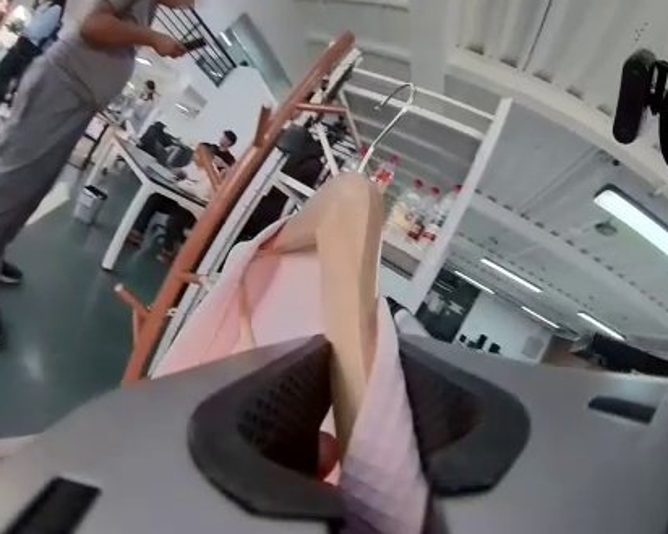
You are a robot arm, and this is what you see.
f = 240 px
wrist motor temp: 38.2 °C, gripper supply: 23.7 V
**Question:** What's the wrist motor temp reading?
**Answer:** 38.2 °C

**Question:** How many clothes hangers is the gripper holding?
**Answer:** The gripper is holding one hanger.

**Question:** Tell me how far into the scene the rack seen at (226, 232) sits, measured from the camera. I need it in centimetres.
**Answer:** Roughly 74.7 cm

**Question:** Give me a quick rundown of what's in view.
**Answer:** A gripper with black fingers is holding a wooden hanger with a pale pink garment on it, in front of a reddish-brown wooden stand. Behind it is a white shelf with red-capped bottles, and the room looks like an open workspace with long ceiling lights. On the left, one person is standing and others are farther back near white tables.

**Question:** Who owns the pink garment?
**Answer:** I can't tell who owns it from a photo.

